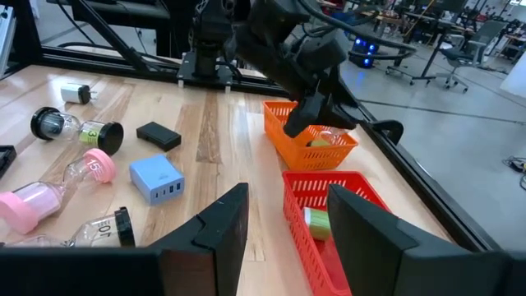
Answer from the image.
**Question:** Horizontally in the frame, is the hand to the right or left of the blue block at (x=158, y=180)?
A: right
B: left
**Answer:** A

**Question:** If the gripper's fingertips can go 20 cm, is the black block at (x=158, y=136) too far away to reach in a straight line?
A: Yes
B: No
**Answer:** A

